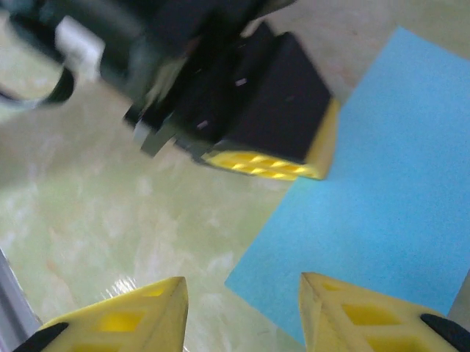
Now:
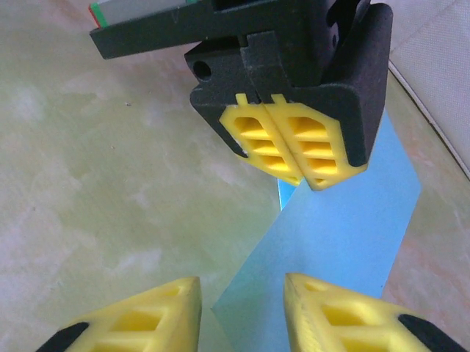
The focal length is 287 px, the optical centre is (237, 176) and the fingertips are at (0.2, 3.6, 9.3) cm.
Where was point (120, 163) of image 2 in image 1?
[197, 202]
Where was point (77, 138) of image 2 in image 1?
[171, 195]
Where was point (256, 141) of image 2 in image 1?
[246, 168]
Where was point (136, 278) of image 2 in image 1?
[220, 273]
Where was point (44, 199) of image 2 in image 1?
[162, 236]
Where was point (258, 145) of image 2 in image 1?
[250, 169]
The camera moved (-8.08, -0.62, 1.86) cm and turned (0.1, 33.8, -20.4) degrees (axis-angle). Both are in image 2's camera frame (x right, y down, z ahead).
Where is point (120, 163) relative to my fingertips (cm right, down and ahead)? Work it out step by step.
Match in image 1: (197, 202)
Lens distortion: small
With the camera's turn undone = (197, 202) rotated by (-0.1, -33.8, 20.4) degrees = (-25, 153)
Parallax in x = -25 - 120 = -145 px
Pixels from centre = -25 - 237 = -262 px
Depth = (focal length · move right - pixels from centre · move ahead) / parallax = (287 · (-8.08) - (-262) · 1.86) / (-145) = (-2318.96 - (-487.32)) / (-145) = -1831.64 / (-145) = 12.6 cm
Right of the camera = (x - centre x) · depth / focal length = (120 - 237) · 12.6 / 287 = -5.1 cm
Down from the camera = (y - centre y) · depth / focal length = (163 - 176) · 12.6 / 287 = -0.6 cm
From the fingertips = (right, down, depth) - fingertips = (-5.1, -0.6, 12.6) - (0.2, 3.6, 9.3) = (-5.3, -4.2, 3.3) cm
If I closed now, would that point be between the fingertips? no
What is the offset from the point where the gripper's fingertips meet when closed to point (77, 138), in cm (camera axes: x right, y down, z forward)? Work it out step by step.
Match in image 1: (171, 195)
Lens distortion: small
With the camera's turn undone = (171, 195) rotated by (-0.1, -33.8, 20.4) degrees = (-68, 130)
Parallax in x = -68 - 77 = -145 px
Pixels from centre = -68 - 237 = -305 px
Depth = (focal length · move right - pixels from centre · move ahead) / parallax = (287 · (-8.08) - (-305) · 1.86) / (-145) = (-2318.96 - (-567.3)) / (-145) = -1751.66 / (-145) = 12.1 cm
Right of the camera = (x - centre x) · depth / focal length = (77 - 237) · 12.1 / 287 = -6.7 cm
Down from the camera = (y - centre y) · depth / focal length = (138 - 176) · 12.1 / 287 = -1.6 cm
From the fingertips = (right, down, depth) - fingertips = (-6.7, -1.6, 12.1) - (0.2, 3.6, 9.3) = (-6.9, -5.2, 2.8) cm
If I closed now, would that point be between the fingertips? no
